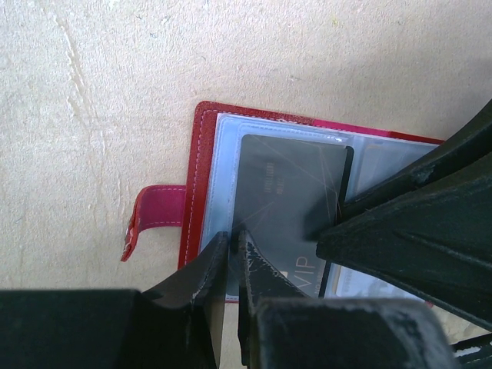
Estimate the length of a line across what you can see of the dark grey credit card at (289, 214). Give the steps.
True size: about 5.3 cm
Edge pixels: (234, 207), (333, 221)
Apparent size = sqrt((333 - 234)^2 + (221 - 207)^2) = 100 px
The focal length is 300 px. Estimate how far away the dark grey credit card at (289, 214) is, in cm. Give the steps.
Distance from the camera = focal length * true size / apparent size = 300 * 5.3 / 100 = 15.9 cm
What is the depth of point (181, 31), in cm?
13.4
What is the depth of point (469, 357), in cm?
20.6
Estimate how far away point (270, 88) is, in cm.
14.6
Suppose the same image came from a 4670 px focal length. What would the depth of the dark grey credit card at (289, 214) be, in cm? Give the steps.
Distance from the camera = focal length * true size / apparent size = 4670 * 5.3 / 100 = 247.5 cm
